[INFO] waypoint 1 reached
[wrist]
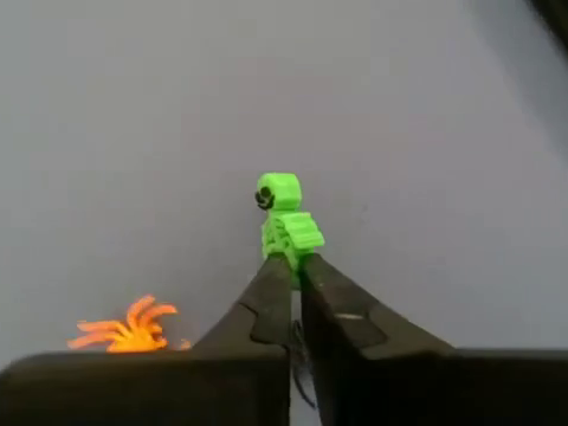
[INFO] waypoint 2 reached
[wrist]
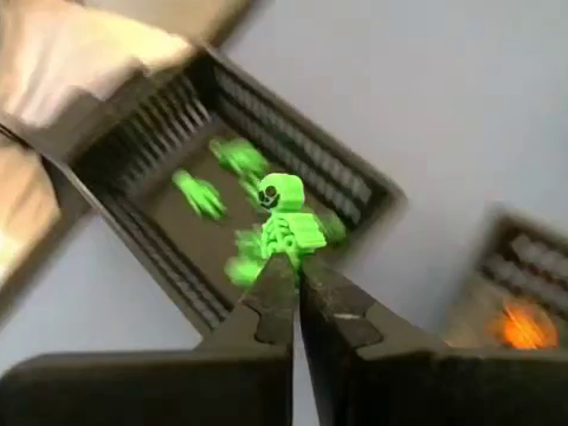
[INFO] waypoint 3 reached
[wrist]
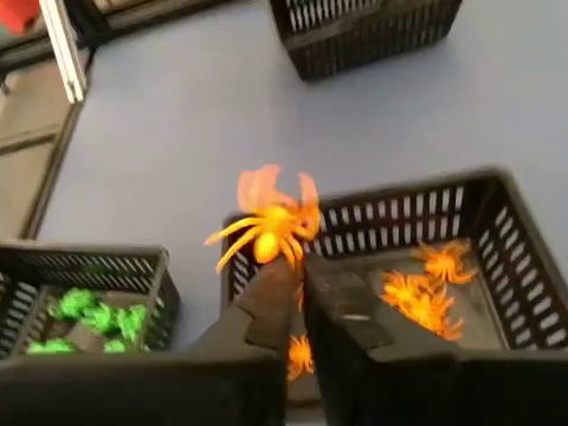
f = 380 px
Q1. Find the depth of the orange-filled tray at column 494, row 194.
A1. 0.207 m

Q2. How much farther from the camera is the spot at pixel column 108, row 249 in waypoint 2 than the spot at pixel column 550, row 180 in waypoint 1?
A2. 0.092 m

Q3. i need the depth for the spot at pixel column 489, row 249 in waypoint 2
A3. 0.179 m

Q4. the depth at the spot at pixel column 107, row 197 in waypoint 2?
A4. 0.212 m

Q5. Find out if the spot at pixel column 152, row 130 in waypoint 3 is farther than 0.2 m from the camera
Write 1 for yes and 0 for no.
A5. 1

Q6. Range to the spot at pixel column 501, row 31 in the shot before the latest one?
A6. 0.276 m

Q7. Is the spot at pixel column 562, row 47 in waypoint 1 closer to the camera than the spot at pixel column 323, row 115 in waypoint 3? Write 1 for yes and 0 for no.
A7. 1

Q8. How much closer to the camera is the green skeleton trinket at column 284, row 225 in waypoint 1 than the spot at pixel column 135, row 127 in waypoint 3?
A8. 0.276 m

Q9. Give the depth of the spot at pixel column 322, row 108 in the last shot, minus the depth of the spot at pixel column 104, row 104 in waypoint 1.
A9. 0.198 m

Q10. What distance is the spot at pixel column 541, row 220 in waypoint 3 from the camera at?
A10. 0.240 m

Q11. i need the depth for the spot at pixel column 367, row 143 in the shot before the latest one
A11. 0.254 m

